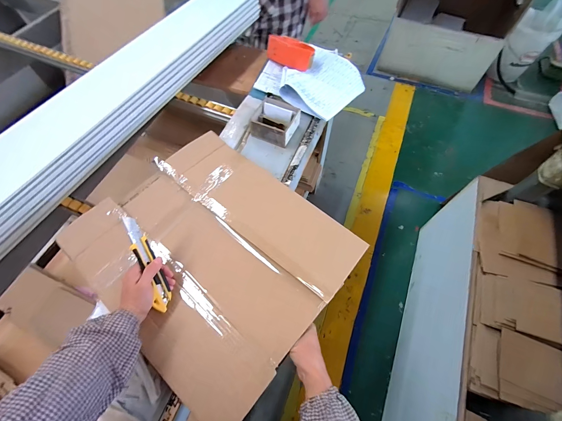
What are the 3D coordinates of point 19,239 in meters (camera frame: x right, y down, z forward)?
(-0.605, 0.067, 0.597)

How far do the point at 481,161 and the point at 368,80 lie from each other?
3.579 ft

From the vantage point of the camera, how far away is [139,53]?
78.3 cm

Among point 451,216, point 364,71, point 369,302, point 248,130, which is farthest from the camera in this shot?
point 364,71

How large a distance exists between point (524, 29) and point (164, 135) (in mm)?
2463

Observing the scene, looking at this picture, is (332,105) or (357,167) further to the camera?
(357,167)

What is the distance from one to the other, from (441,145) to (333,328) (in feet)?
4.642

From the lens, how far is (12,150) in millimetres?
625

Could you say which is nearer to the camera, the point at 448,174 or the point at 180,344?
the point at 180,344

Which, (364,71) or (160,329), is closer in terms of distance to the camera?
(160,329)

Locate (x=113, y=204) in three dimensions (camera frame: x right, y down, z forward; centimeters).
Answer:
(-37.9, -1.3, 58.3)

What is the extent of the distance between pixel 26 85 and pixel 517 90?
3.190 m

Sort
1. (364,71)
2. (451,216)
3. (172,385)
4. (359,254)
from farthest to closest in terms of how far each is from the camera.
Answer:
(364,71) → (451,216) → (359,254) → (172,385)

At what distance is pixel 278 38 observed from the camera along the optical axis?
0.835 m

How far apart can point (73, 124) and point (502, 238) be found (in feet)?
4.408

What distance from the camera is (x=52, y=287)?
101.7 cm

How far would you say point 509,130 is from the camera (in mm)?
1820

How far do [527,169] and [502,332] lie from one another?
1.865 feet

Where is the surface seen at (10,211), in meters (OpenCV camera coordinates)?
(-0.561, 0.001, 0.534)

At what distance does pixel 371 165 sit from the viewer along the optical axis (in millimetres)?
1672

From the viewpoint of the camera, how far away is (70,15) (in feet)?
3.485

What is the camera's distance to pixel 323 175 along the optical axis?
63.51 inches

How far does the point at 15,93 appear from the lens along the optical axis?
119.0 centimetres
